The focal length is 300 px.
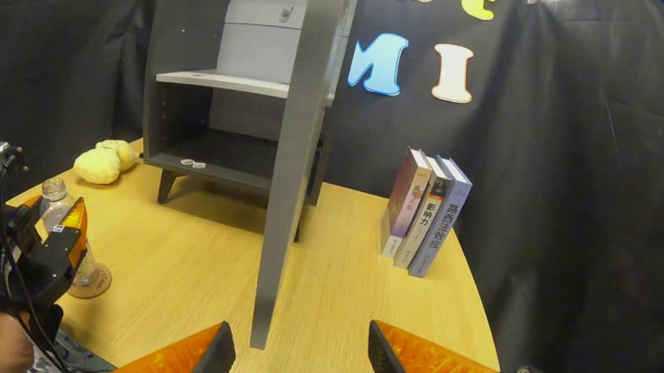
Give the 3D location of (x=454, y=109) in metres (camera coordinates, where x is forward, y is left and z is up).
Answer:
(1.028, -0.486, 0.343)

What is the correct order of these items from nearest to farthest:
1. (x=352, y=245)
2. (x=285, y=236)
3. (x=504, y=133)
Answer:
1. (x=285, y=236)
2. (x=352, y=245)
3. (x=504, y=133)

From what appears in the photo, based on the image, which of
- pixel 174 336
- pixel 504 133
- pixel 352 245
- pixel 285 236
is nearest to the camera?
pixel 285 236

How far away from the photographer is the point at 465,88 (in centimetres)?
100.9

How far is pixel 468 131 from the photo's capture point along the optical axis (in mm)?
1041

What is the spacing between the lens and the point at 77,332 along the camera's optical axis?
23.4cm

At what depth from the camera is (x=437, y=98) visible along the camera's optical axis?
102.4 centimetres

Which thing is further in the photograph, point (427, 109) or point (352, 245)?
point (427, 109)

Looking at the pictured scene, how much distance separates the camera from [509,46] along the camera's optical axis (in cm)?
95.0

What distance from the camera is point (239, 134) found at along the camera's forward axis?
714 mm

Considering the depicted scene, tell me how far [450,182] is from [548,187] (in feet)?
2.006

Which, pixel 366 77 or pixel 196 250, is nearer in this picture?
pixel 196 250

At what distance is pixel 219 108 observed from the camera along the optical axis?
0.696 metres

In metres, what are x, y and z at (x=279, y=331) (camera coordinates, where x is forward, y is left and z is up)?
(0.380, 0.074, -0.247)

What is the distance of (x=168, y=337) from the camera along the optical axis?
0.303m

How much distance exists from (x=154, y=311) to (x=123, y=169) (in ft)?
1.633

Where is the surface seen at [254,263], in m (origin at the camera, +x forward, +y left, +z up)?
(0.503, 0.142, -0.162)

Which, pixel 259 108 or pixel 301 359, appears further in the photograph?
pixel 259 108

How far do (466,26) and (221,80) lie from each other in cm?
110.9

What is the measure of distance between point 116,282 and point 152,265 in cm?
8.0

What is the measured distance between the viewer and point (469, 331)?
44.6cm

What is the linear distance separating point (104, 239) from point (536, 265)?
120.2cm

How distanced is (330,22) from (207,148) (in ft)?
1.900
